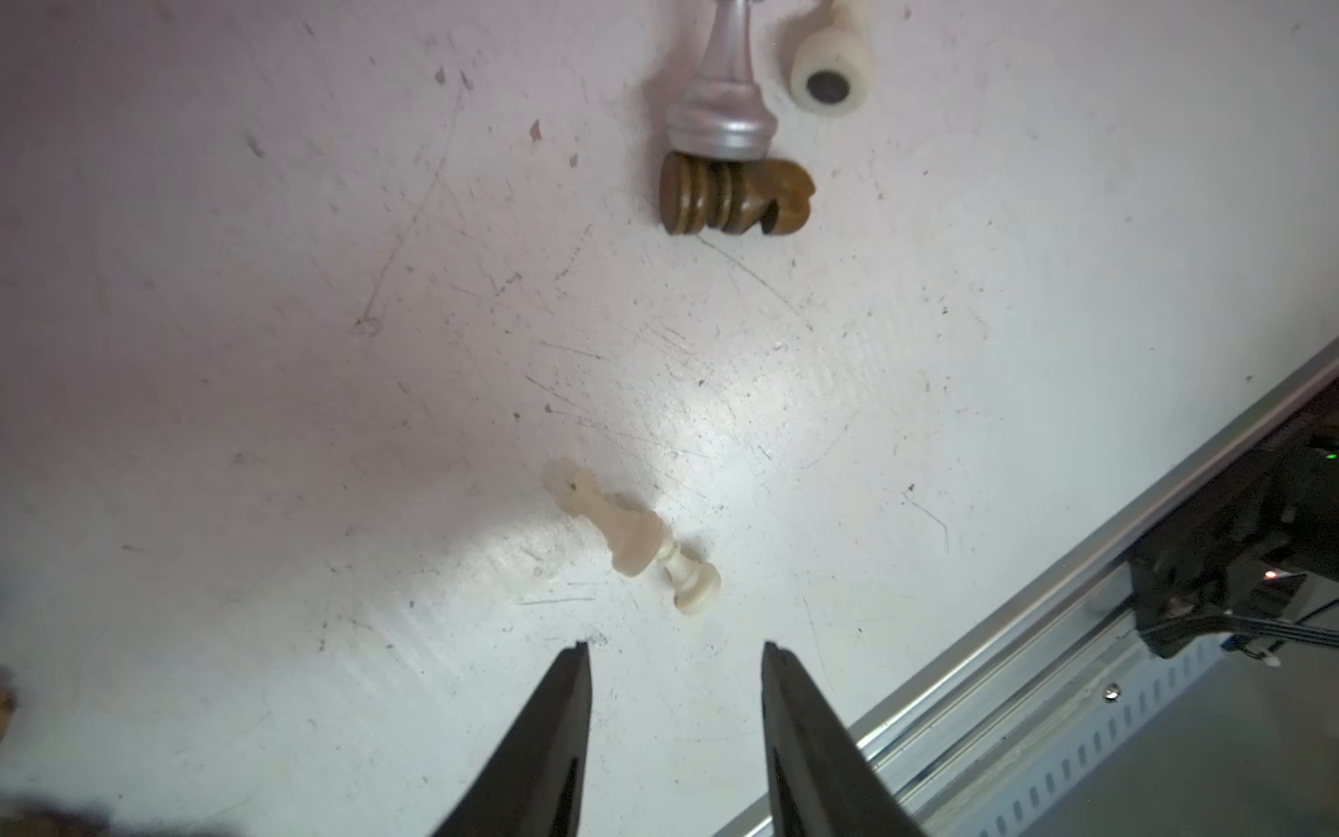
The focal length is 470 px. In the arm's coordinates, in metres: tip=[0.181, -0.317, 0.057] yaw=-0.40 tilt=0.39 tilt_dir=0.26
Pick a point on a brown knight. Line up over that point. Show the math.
Brown knight: pixel (731, 196)
Where the gripper would land: (626, 565)
Offset right in the image ≈ 0.025 m
Offset up in the image ≈ 0.091 m
Image right, in the arm's axes = (cos(yaw), sin(yaw)) = (cos(-0.40), sin(-0.40)) = (0.921, -0.389)
Image up, in the arm's axes = (-sin(yaw), cos(yaw)) = (0.389, 0.921)
Move = offset right × image right + offset up × image up = 0.025 × (0.921, -0.389) + 0.091 × (0.389, 0.921) = (0.058, 0.074) m
Goal = tip + move = (0.181, -0.317) + (0.058, 0.074) = (0.239, -0.243) m
Distance to move = √(0.058² + 0.074²) = 0.094 m
Lined up already (within 0.02 m)? 0.094 ≥ 0.02, so no
